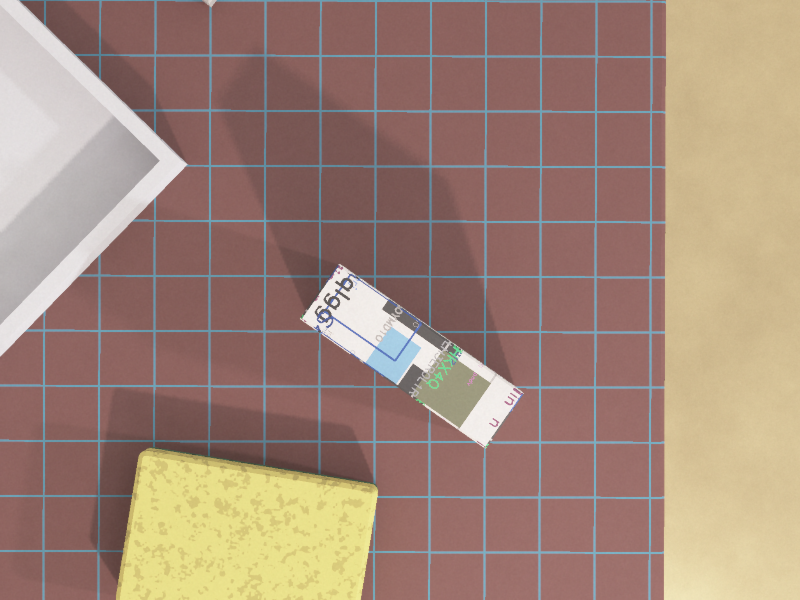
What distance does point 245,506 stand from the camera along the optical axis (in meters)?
0.889

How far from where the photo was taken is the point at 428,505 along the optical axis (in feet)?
3.000

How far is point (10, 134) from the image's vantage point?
0.911m

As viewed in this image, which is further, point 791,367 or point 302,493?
point 791,367

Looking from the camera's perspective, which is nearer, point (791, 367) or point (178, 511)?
point (178, 511)

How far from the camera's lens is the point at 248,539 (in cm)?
88.9

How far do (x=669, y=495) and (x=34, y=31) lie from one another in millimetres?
808

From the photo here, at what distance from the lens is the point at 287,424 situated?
2.999 feet

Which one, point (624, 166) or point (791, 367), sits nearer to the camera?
point (624, 166)

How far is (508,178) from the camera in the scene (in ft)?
2.999

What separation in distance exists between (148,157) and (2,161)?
0.209 ft

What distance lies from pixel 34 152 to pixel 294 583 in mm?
219

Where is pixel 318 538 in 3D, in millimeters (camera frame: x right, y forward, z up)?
(-35, 889, -102)

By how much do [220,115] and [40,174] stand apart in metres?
0.083

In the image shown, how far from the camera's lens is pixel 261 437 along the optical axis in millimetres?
914

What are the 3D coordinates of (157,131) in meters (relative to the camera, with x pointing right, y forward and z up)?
(-0.106, 0.914, 0.074)

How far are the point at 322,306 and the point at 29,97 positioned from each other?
0.174 m

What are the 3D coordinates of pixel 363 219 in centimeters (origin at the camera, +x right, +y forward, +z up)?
(-1.6, 91.4, 3.5)

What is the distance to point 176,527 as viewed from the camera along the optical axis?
0.889 metres

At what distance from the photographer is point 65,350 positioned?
2.999ft

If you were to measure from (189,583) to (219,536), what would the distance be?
0.024 metres
